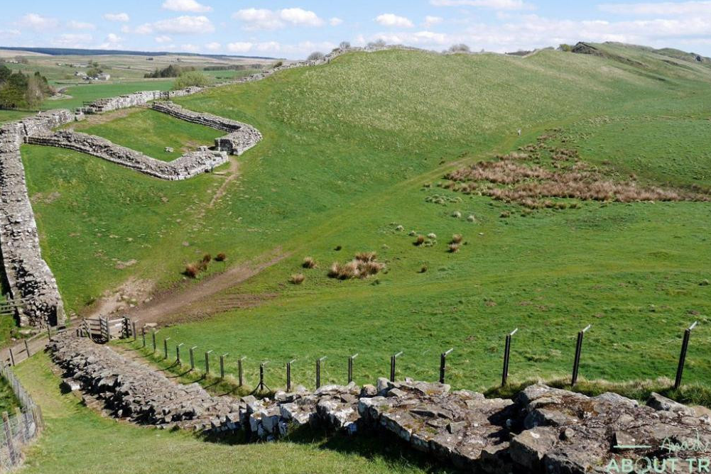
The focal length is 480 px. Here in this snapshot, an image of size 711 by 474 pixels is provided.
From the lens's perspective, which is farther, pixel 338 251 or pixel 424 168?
pixel 424 168

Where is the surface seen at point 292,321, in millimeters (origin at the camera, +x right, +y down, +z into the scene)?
(-4362, 5821, 33429)

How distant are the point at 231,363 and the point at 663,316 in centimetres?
2464

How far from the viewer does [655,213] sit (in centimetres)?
5146

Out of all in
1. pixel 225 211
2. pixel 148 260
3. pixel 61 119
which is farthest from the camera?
pixel 61 119

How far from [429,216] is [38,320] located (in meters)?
36.7

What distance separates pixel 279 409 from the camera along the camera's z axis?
1848cm

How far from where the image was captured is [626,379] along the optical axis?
66.2 ft

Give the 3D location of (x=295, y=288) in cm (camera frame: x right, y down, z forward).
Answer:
(-489, 423, 3964)

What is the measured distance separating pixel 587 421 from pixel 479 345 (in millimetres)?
14210

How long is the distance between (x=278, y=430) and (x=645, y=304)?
23.6m

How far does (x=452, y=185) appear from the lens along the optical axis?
207 ft

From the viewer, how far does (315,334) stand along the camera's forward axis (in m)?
30.7

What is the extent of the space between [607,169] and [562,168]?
6664mm

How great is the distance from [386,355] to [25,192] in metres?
38.7

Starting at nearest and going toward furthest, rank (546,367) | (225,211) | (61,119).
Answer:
(546,367), (225,211), (61,119)

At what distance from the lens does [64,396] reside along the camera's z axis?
26.2 metres

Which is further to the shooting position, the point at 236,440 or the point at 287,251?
the point at 287,251

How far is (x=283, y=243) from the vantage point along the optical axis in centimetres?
4669

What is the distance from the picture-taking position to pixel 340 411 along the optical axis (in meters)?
16.3

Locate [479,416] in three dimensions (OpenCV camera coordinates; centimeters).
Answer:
(371, 539, 1435)

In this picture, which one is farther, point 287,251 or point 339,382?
point 287,251

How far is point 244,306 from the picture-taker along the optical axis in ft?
122
